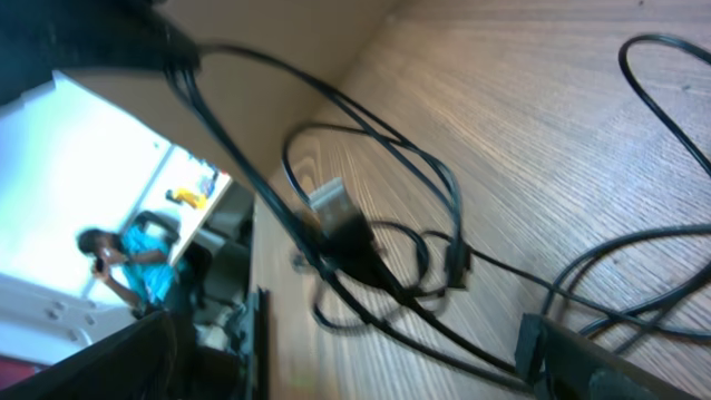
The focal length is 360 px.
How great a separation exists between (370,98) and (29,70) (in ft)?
1.673

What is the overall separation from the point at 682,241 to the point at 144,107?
86.1 cm

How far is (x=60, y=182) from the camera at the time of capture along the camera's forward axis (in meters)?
2.270

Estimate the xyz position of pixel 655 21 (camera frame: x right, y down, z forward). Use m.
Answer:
(0.213, -0.127, 0.256)

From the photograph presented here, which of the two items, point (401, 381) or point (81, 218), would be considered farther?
point (81, 218)

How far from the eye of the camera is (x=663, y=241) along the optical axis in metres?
0.190

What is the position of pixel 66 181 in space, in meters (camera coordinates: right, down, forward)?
(-1.853, -0.122, 2.274)

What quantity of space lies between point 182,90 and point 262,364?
39.0 centimetres

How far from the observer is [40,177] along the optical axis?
2233mm

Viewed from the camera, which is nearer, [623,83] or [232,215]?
[623,83]

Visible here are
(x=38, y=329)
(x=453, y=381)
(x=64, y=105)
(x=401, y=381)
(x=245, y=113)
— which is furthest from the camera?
(x=64, y=105)

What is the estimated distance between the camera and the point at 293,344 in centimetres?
42.8

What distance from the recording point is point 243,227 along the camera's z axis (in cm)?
241.7

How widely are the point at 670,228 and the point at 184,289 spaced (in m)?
2.483

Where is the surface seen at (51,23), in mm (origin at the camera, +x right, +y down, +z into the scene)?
(-113, -66, 132)

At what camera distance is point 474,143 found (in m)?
0.347

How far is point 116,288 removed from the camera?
2.335m

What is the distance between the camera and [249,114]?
0.804 metres

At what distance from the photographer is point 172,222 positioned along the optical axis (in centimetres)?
233.1

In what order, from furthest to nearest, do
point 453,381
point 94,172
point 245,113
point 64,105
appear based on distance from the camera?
point 94,172 > point 64,105 > point 245,113 > point 453,381

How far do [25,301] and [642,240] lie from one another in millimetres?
461

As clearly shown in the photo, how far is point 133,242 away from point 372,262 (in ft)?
8.521
